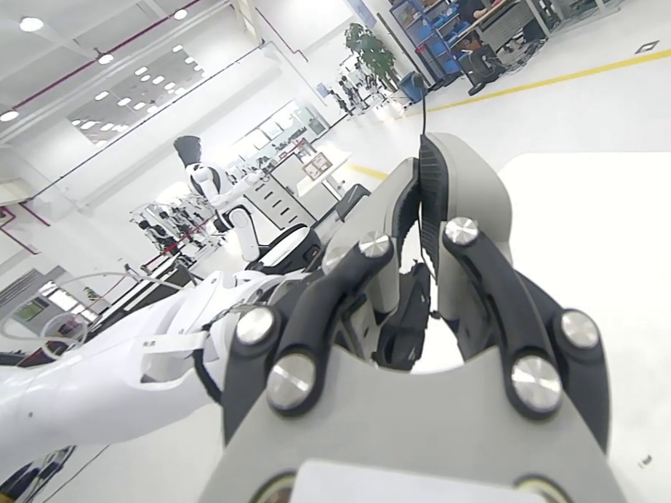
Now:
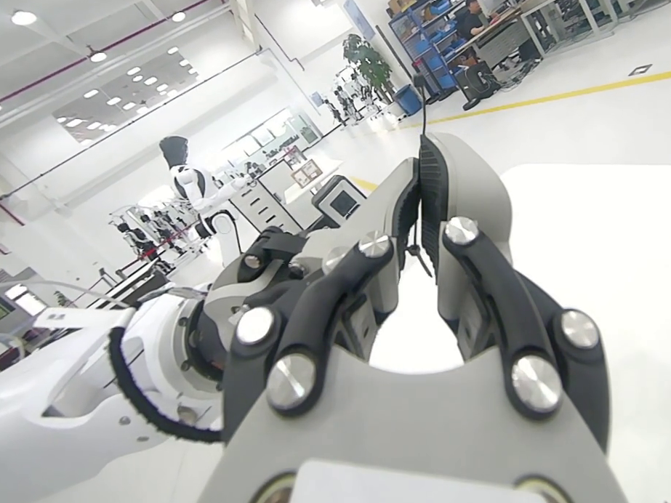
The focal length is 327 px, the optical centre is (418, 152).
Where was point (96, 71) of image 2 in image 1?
[105, 73]
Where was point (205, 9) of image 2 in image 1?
[206, 5]
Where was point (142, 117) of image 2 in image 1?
[152, 116]
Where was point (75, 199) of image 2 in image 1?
[96, 199]
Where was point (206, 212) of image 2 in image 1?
[223, 208]
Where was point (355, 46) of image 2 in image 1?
[357, 36]
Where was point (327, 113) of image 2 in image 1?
[333, 103]
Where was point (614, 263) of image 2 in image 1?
[612, 250]
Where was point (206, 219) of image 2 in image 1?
[224, 215]
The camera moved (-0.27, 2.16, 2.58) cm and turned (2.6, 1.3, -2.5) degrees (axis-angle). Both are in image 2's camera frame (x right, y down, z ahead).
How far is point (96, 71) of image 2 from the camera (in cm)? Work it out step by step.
Match in image 1: (105, 73)
Lens distortion: small
Corrected for the turn = (105, 73) rotated by (-2.6, -1.3, 2.5) degrees = (98, 73)
Shift in x = 98 - 96 = 2 px, too small to triangulate
Depth by eye ~ 588.1 cm
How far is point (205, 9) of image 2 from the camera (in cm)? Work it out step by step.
Match in image 1: (206, 5)
Lens distortion: small
Corrected for the turn = (206, 5) rotated by (-2.6, -1.3, 2.5) degrees = (206, 11)
Shift in y = 11 - 9 = 2 px, too small to triangulate
Depth by eye ~ 654.1 cm
